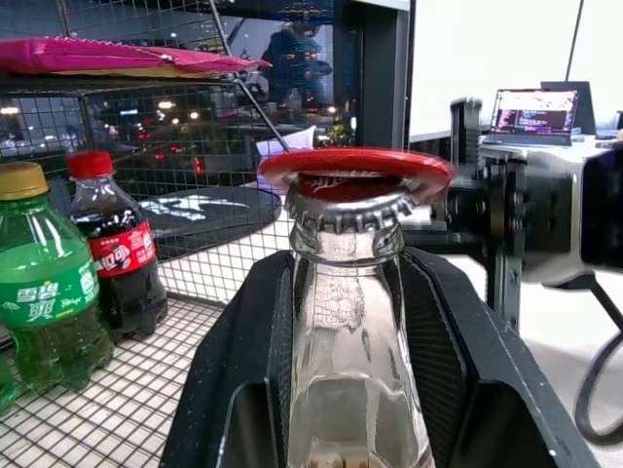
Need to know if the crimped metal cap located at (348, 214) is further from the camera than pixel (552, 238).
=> Nope
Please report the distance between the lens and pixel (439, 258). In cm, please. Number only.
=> 8.7
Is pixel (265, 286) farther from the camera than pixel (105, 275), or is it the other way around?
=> pixel (105, 275)
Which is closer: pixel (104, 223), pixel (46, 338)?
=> pixel (46, 338)
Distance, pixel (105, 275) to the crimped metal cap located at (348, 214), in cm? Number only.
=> 27.4
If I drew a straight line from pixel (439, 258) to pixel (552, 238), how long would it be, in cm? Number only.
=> 10.9
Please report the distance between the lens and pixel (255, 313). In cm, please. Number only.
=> 6.9
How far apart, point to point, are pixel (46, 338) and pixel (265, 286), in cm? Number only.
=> 24.2
